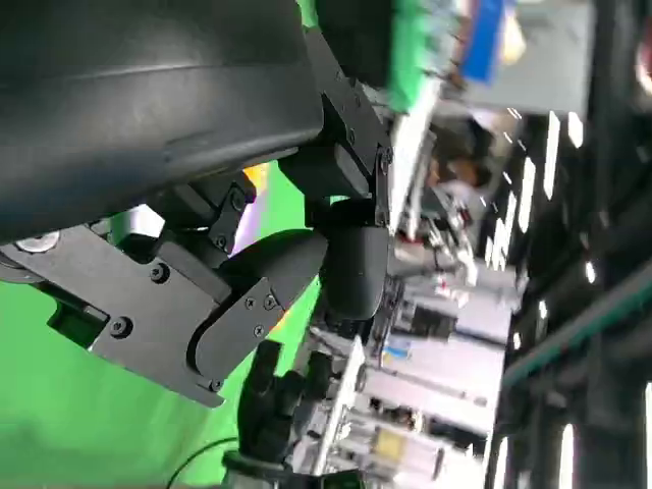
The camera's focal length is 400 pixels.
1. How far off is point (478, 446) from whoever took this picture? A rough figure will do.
The camera is separated from point (478, 446) by 454 cm.
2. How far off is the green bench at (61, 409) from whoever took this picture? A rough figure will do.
The camera is separated from the green bench at (61, 409) by 29 cm.
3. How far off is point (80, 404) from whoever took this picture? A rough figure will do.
The camera is separated from point (80, 404) by 31 cm.
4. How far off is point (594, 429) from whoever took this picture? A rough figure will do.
The camera is separated from point (594, 429) by 403 cm.
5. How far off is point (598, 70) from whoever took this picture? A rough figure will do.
The camera is separated from point (598, 70) by 459 cm.
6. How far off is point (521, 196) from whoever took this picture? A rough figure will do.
The camera is separated from point (521, 196) by 543 cm.
